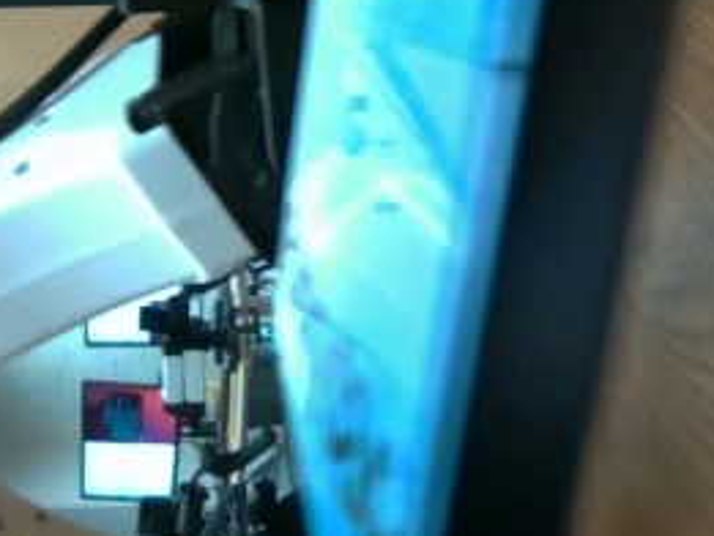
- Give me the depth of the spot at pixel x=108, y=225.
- 23.7cm.
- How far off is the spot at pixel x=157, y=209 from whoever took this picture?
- Looks like 23.2cm.
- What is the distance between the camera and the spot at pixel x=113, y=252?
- Maybe 24.2cm.
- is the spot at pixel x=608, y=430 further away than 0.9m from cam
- Nope.
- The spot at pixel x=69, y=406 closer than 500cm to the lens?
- Yep.
